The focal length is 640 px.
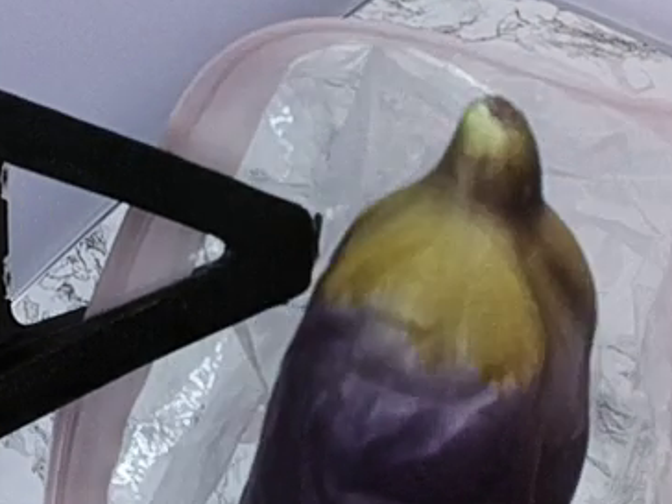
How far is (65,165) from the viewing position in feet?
0.298

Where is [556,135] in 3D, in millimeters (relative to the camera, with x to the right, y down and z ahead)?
(173, -92, 475)

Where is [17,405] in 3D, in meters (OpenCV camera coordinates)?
(-0.050, 0.024, 0.090)

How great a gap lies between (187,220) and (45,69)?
0.544 m

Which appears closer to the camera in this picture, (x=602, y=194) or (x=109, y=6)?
(x=602, y=194)

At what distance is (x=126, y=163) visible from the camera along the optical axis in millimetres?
96

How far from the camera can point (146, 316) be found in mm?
101

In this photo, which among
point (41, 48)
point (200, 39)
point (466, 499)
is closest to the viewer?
point (466, 499)

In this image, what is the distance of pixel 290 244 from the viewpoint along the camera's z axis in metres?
0.110

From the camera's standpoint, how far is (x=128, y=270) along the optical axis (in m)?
0.109

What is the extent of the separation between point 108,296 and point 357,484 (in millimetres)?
54

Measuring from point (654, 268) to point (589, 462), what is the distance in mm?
139

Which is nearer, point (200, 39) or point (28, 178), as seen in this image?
point (28, 178)

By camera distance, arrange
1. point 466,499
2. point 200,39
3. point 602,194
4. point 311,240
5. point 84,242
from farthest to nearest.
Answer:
1. point 200,39
2. point 84,242
3. point 602,194
4. point 311,240
5. point 466,499

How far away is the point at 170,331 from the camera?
103 mm

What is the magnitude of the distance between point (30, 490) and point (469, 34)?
0.562 metres

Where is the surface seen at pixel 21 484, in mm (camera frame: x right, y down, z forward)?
(-256, 188, 451)

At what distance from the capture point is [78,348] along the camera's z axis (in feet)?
0.312

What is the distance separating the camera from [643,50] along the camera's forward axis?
49.8 centimetres

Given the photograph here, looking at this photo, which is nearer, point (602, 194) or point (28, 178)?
point (602, 194)

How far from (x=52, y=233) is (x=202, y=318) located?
0.577 metres

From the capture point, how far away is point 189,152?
11.4cm
